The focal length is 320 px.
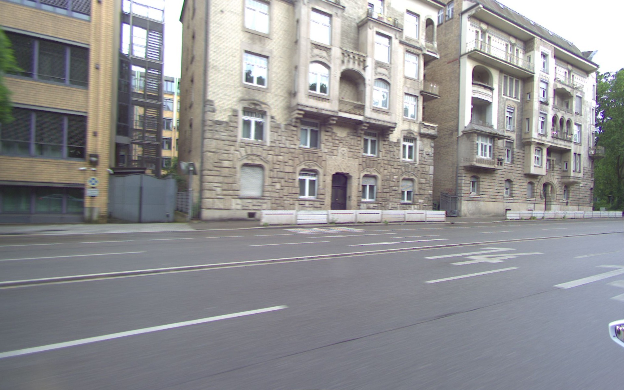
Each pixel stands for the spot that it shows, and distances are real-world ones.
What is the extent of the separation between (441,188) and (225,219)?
2196 cm

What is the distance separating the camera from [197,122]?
20865 millimetres

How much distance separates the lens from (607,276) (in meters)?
6.28

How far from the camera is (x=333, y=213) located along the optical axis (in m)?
19.7

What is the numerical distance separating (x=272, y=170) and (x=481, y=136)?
2107cm

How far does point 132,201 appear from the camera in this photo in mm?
23084

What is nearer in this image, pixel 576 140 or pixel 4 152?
pixel 4 152

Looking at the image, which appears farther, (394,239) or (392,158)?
(392,158)

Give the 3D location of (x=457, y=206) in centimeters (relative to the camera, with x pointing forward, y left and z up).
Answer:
(2995, -1341, -87)

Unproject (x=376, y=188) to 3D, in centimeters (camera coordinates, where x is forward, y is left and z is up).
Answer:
(2498, -481, 68)

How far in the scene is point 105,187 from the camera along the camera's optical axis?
66.0ft

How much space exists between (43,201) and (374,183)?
21987 mm

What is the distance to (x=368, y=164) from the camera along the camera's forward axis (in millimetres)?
24341

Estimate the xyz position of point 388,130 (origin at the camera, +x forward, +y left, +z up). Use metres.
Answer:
(24.43, -5.64, 4.89)

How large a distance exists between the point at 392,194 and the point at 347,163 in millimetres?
4958

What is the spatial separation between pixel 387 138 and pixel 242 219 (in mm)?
13227

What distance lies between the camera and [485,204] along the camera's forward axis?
3167 cm

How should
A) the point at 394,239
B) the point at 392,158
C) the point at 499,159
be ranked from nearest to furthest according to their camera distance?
the point at 394,239
the point at 392,158
the point at 499,159

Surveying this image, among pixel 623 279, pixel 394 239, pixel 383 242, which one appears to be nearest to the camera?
pixel 623 279

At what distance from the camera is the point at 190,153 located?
23.0 metres

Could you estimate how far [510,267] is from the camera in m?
6.87

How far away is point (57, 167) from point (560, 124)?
4796 centimetres

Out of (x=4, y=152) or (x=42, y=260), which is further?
(x=4, y=152)
